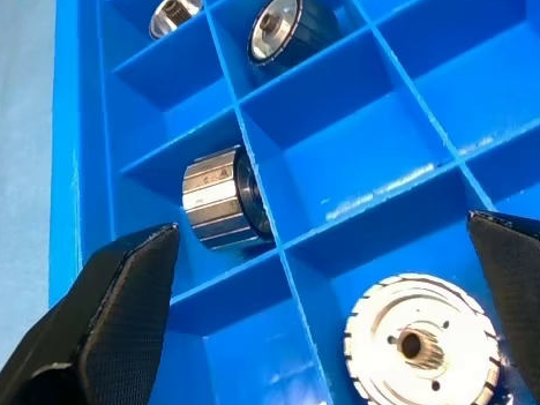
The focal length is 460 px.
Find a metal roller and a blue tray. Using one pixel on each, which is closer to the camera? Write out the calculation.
Metal roller: at (422, 358), depth ≈ 11.1 cm
Blue tray: at (484, 80), depth ≈ 15.7 cm
Depths: 11.1 < 15.7
Closer to the camera: metal roller
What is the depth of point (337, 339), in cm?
12.8
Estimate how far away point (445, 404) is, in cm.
10.7
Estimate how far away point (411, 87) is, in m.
0.133
